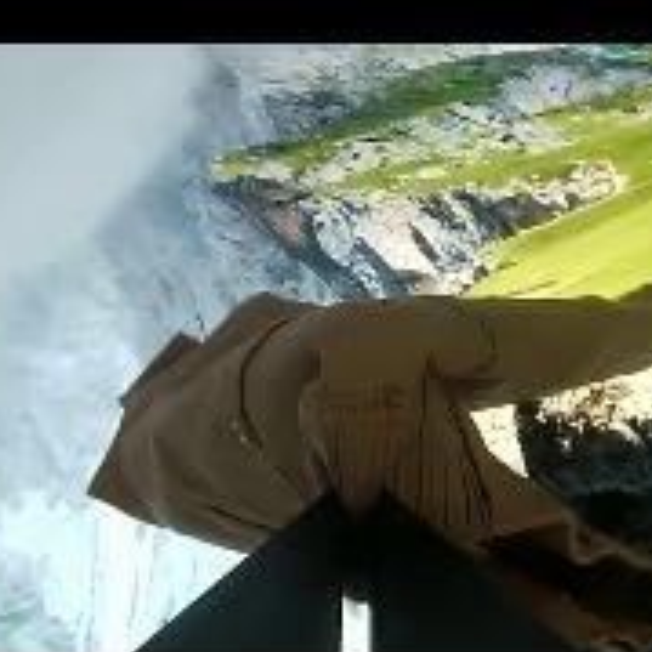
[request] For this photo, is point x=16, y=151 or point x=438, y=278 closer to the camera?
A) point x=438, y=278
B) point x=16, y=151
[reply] A
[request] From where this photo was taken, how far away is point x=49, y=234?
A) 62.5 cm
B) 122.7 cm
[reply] A
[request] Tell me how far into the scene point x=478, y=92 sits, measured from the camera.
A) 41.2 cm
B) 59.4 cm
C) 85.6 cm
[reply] B
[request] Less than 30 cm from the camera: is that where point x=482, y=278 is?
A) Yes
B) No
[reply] B
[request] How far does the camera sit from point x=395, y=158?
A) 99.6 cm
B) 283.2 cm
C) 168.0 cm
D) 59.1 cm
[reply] D
